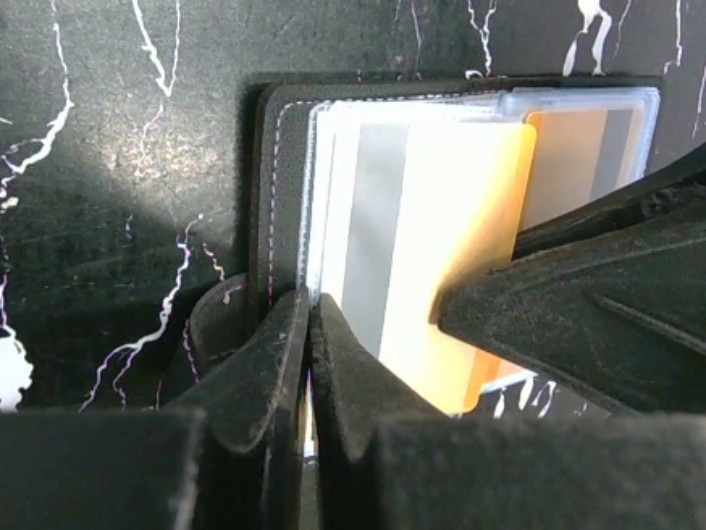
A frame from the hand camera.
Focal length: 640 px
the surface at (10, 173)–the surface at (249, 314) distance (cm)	5.9
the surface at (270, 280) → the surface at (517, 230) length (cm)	7.9
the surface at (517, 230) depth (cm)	18.3
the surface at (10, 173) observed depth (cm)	10.4
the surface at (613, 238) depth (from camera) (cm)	15.0
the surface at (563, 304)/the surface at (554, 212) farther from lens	surface at (554, 212)
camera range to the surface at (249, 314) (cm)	14.4
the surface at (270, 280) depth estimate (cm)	14.1
